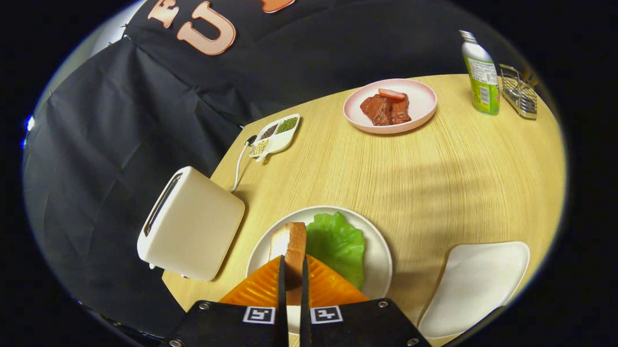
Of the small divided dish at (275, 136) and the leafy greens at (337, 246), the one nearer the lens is the leafy greens.
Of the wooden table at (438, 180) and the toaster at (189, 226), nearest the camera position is the wooden table.
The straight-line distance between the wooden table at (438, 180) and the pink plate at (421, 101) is 213 mm.
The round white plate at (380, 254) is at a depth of 176 mm.
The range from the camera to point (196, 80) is 794 mm.
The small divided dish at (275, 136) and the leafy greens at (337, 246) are 395 mm apart.
